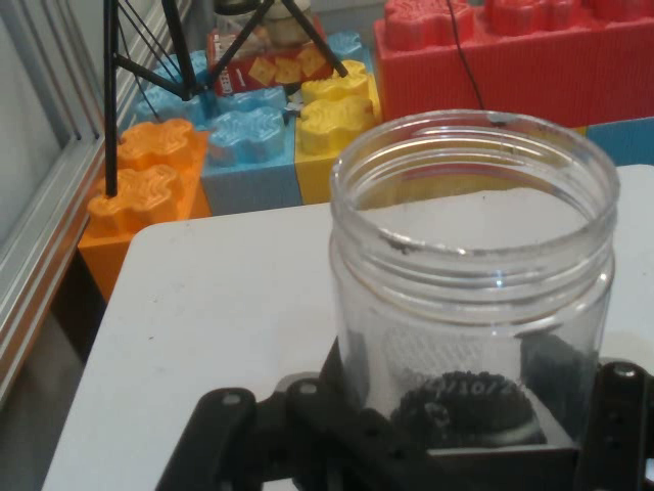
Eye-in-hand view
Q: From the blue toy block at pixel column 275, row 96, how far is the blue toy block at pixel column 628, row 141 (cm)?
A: 57 cm
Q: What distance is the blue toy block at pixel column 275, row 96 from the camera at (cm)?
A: 106 cm
